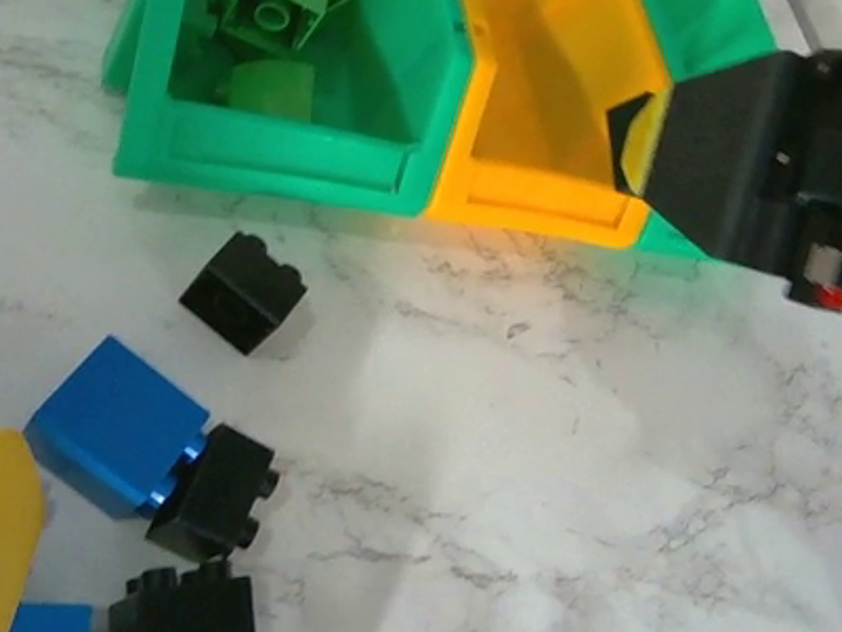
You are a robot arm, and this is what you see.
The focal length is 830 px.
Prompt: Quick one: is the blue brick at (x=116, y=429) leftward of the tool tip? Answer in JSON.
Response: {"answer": true}

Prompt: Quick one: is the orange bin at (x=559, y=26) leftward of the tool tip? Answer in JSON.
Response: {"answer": false}

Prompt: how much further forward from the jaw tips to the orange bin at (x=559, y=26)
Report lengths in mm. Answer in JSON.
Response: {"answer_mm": 378}

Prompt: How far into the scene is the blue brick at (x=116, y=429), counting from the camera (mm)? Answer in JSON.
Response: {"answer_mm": 228}

